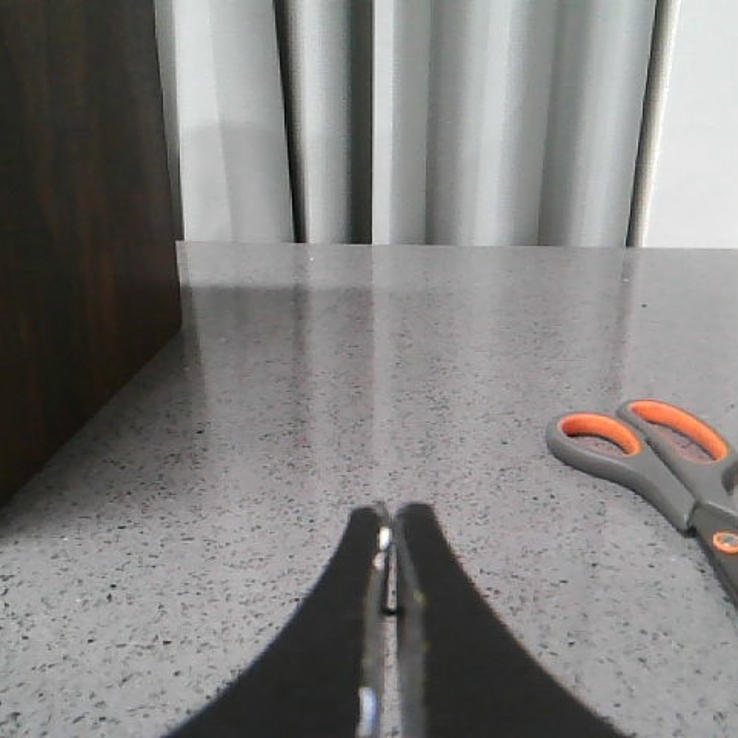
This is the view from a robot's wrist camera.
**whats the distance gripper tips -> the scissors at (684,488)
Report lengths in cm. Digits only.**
22.1

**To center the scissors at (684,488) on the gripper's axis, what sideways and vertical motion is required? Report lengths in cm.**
11.8 to the right / 8.7 down

